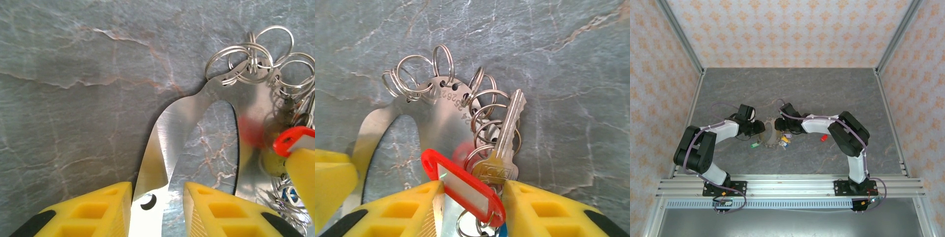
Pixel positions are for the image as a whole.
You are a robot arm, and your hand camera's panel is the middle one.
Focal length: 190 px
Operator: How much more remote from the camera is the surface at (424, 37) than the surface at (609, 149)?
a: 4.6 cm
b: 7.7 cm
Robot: a
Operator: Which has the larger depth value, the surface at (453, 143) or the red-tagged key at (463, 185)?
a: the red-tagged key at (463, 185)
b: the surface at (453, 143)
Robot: b
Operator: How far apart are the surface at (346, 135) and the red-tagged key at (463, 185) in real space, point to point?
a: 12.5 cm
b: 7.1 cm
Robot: a
